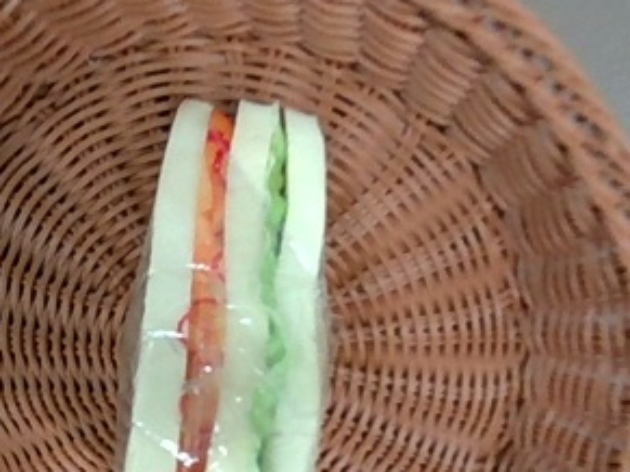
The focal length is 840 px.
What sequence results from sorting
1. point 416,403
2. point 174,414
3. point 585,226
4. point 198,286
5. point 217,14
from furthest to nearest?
point 416,403
point 217,14
point 585,226
point 198,286
point 174,414

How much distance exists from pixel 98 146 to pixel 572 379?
180mm

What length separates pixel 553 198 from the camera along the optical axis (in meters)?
0.27

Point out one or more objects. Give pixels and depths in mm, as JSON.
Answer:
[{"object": "sandwich", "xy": [224, 358], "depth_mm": 217}]

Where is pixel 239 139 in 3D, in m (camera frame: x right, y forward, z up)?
(-0.023, 0.257, 0.029)

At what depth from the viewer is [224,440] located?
204 millimetres

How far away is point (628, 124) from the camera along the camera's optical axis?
30.0 centimetres

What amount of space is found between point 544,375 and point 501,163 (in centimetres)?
7.6

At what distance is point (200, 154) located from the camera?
0.25 m

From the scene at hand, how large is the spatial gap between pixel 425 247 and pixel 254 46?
0.295 feet

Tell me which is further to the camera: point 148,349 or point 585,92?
point 585,92

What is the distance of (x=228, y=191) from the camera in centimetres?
24.6

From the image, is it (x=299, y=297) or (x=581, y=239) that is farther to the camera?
(x=581, y=239)

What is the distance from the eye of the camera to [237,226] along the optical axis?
0.787 ft

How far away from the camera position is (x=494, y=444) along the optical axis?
0.999ft

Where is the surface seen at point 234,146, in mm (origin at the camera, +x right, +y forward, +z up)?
(-24, 256, 27)

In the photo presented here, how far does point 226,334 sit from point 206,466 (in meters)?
0.04

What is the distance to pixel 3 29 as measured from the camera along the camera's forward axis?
261mm
